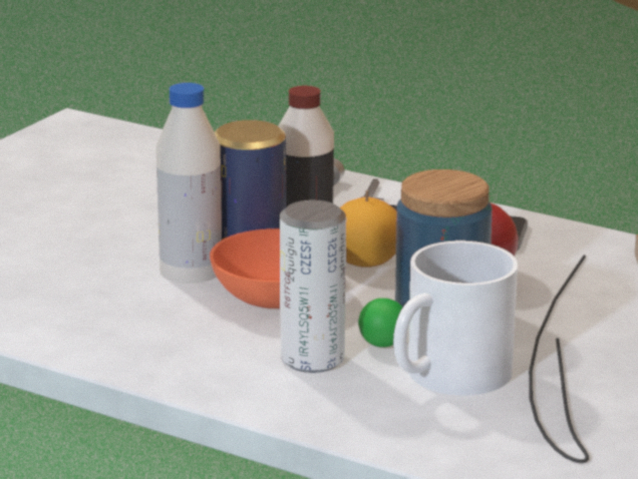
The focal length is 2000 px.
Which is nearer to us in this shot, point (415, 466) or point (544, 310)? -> point (415, 466)
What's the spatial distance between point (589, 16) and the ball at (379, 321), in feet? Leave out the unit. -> 12.0
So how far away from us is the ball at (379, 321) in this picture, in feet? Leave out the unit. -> 5.4
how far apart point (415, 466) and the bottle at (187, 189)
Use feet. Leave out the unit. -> 1.3
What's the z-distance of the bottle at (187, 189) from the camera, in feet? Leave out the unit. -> 5.8
